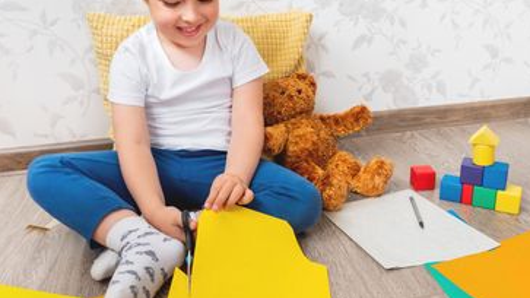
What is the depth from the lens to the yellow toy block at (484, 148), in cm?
103.2
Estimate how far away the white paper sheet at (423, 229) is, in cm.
96.4
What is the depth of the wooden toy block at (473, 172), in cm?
105.6
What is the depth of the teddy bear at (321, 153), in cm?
114.9
